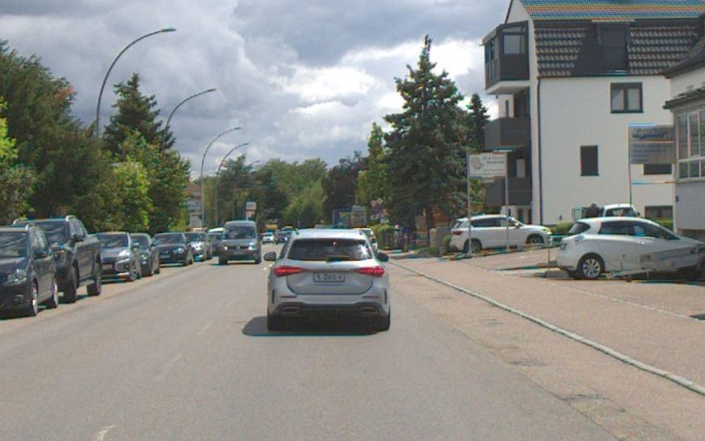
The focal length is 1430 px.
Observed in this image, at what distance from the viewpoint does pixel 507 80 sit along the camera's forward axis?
70.2 meters

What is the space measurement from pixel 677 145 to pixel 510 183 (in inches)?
691

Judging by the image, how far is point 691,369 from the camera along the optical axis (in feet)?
48.9

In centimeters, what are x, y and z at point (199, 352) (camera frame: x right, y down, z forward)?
(-182, 151, 1714)

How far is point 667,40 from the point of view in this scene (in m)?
68.3

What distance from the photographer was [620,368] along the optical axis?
15.4 meters

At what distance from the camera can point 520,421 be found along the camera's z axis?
36.4 ft

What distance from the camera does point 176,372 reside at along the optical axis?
14772 mm

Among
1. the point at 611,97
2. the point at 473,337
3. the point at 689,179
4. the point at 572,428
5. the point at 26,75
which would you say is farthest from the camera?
the point at 611,97

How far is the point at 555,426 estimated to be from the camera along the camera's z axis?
10.7 metres

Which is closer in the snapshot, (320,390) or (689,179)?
(320,390)

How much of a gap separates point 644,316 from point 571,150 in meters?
46.4

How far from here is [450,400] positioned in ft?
41.2

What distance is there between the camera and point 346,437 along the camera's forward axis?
407 inches

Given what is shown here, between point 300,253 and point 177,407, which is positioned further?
point 300,253

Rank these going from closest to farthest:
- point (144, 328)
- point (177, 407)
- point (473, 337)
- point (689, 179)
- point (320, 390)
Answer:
1. point (177, 407)
2. point (320, 390)
3. point (473, 337)
4. point (144, 328)
5. point (689, 179)

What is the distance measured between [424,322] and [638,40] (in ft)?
160

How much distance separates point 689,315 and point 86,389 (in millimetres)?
10529

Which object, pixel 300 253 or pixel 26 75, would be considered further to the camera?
pixel 26 75

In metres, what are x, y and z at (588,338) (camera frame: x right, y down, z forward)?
(3.17, 1.51, 19.23)

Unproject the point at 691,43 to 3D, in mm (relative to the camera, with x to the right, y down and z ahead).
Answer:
(16173, -8030, 68165)

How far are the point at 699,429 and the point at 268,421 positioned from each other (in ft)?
10.7

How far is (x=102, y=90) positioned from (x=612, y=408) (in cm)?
5291
